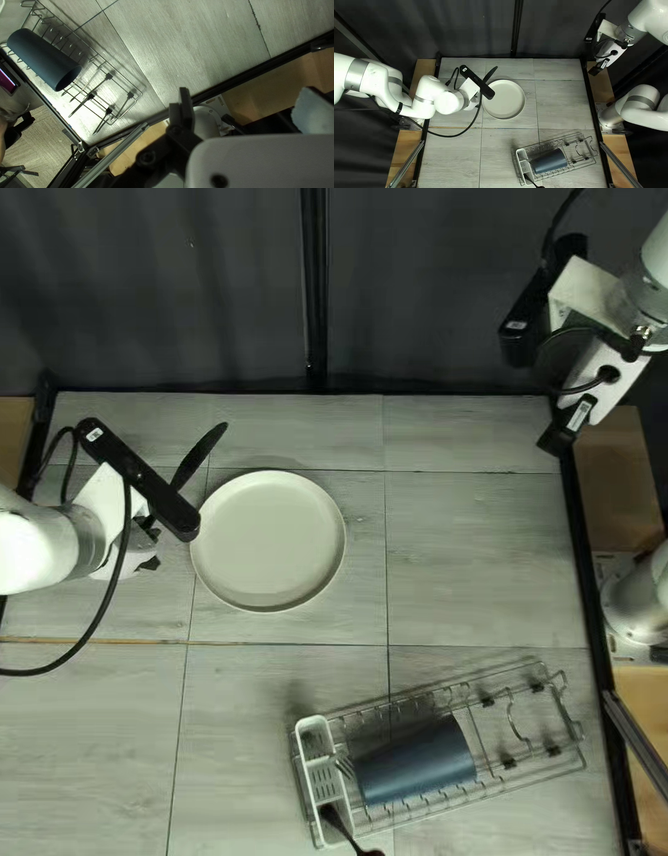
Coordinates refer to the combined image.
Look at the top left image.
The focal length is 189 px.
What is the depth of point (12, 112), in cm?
92.8
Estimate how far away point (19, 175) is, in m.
2.075
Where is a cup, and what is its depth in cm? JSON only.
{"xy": [43, 59], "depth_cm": 42.9}
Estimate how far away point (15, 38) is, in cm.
42.4
